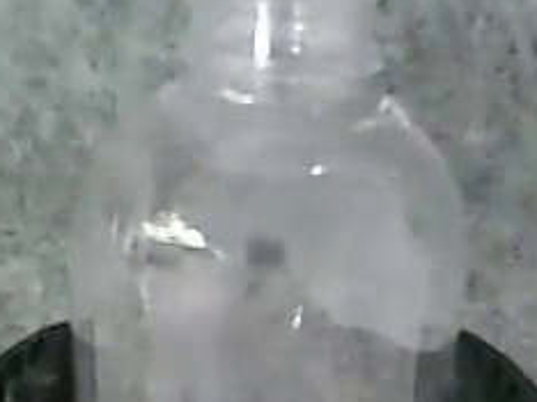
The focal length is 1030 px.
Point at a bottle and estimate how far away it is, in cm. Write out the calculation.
Position in the image: (269, 235)
Endpoints: (76, 333), (455, 333)
Apparent span = 455 - 76 = 379 px
Actual span ≈ 4.6 cm
Distance from the camera = focal length * actual span / apparent span = 1030 * 4.6 / 379 = 12.5 cm
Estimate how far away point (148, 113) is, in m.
0.121
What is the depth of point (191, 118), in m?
0.117
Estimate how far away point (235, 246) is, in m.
0.121
